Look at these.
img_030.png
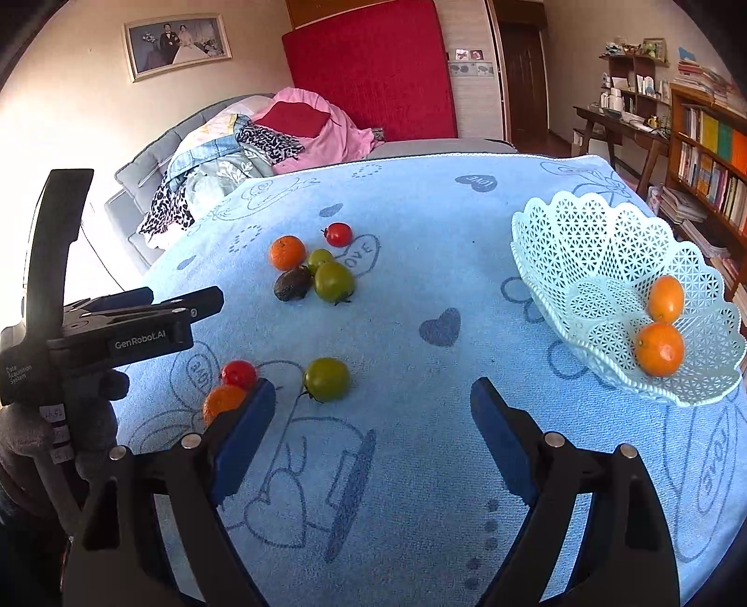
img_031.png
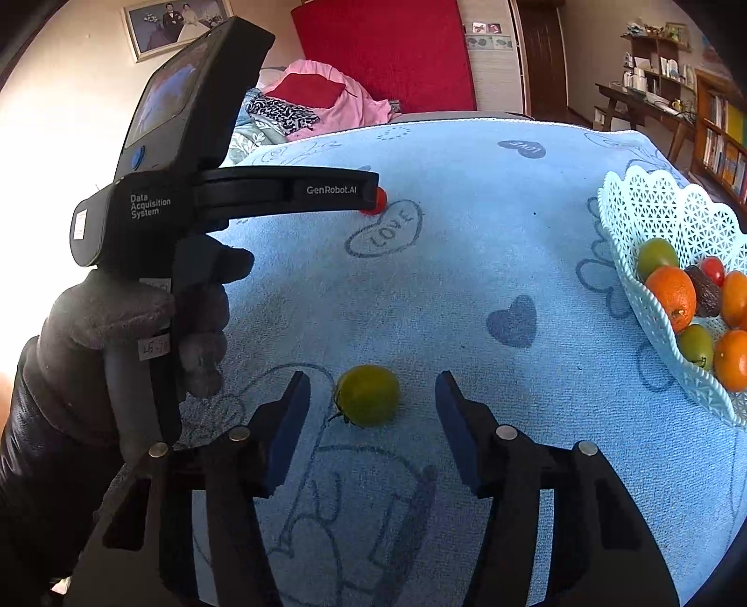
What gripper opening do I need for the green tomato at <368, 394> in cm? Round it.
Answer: 3 centimeters
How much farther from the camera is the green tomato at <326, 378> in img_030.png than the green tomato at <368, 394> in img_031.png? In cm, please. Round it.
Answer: 5 centimeters
